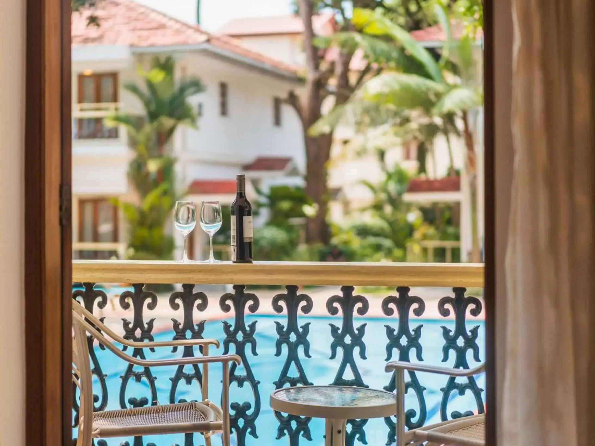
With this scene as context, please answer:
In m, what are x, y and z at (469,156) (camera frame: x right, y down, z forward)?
(3.70, -1.42, 16.90)

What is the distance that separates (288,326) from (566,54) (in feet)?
6.64

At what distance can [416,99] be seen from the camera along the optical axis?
16249mm

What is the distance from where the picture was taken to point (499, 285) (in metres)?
1.86

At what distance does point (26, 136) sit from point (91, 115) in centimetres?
1742

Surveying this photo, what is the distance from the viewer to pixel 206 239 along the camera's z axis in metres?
20.5

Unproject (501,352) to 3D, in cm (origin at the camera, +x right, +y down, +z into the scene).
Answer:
(47, 30, 184)

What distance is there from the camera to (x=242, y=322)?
346cm

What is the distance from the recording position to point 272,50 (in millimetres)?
22447

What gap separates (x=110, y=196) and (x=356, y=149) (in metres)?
6.06

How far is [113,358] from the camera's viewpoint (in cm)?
1173

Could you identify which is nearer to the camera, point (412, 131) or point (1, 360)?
point (1, 360)

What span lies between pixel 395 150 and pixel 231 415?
1847 cm

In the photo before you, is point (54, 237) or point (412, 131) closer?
point (54, 237)

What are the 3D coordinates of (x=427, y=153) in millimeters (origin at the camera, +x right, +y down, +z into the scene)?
(3049, -1616, 18410)

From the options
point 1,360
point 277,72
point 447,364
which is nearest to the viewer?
point 1,360

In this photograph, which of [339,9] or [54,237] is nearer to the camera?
[54,237]

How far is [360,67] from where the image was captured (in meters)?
19.3

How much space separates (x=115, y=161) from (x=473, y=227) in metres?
8.51

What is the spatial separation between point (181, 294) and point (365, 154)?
15.2 m

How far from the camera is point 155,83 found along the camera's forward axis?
1826 cm

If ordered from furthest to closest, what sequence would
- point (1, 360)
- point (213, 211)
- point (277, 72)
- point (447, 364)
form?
1. point (277, 72)
2. point (447, 364)
3. point (213, 211)
4. point (1, 360)

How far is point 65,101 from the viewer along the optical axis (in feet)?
7.71
